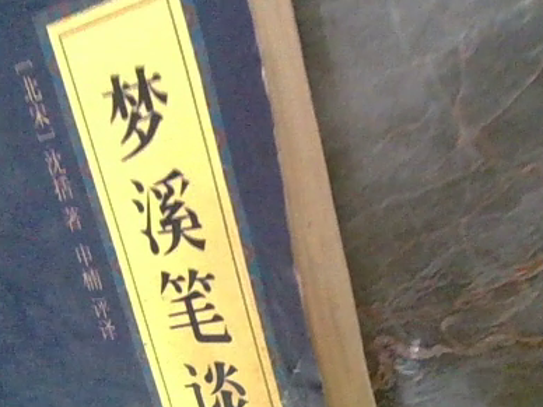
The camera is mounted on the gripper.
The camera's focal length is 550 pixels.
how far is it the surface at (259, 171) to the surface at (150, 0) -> 33mm
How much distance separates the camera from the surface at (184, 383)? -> 110mm
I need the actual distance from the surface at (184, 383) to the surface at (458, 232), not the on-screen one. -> 61mm
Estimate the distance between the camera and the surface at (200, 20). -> 90mm
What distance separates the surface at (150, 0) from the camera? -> 92mm
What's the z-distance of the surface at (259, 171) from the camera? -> 91mm
